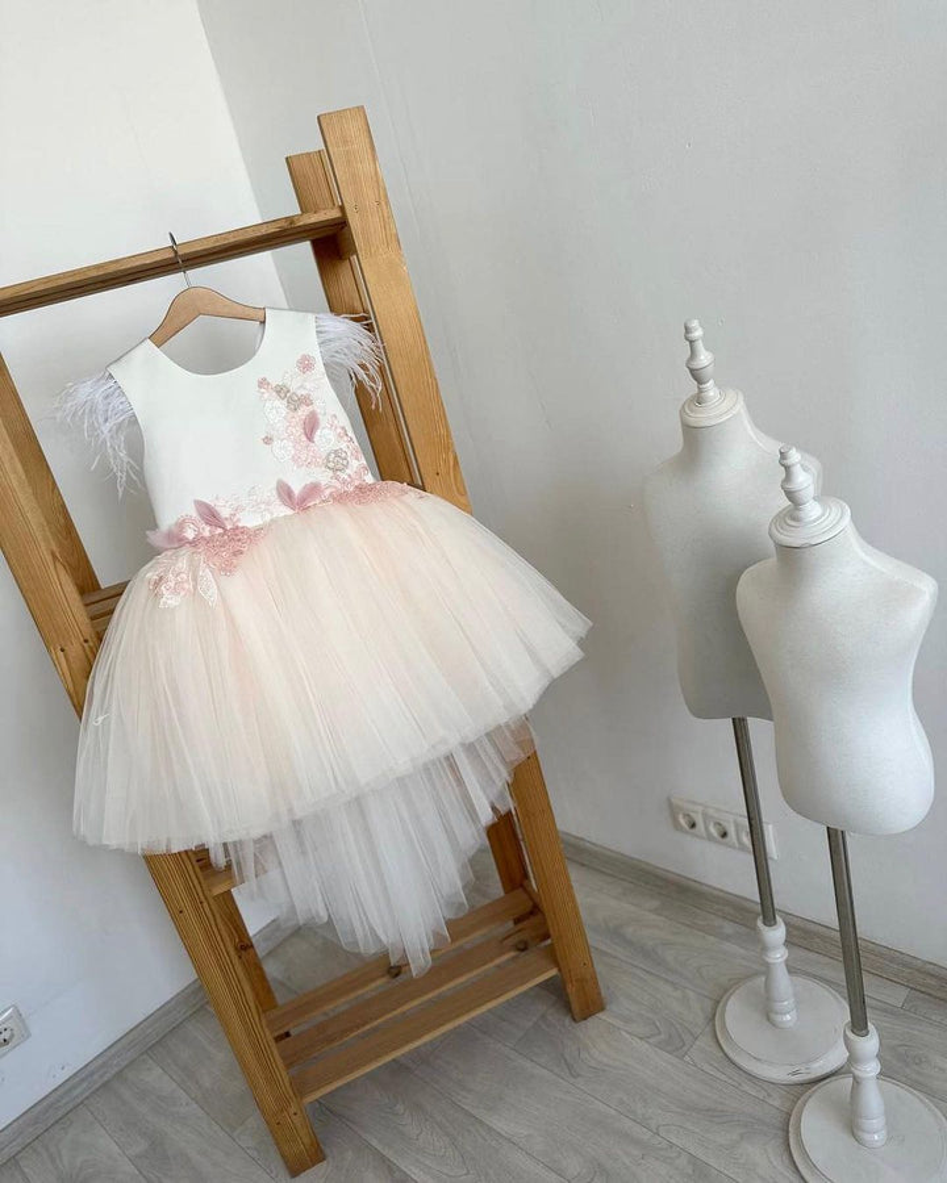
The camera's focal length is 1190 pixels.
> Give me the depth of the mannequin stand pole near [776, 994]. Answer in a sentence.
The camera is separated from the mannequin stand pole near [776, 994] by 1.86m.
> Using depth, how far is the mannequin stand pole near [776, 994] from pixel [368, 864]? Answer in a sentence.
Measured point to point, the mannequin stand pole near [776, 994] and pixel [368, 864] are 0.70m apart.
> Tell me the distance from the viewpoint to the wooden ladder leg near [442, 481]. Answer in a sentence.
From the viewpoint of this photo, the wooden ladder leg near [442, 481] is 1.73m away.
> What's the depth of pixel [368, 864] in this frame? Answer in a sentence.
From the viewpoint of this photo, pixel [368, 864] is 1.64m away.
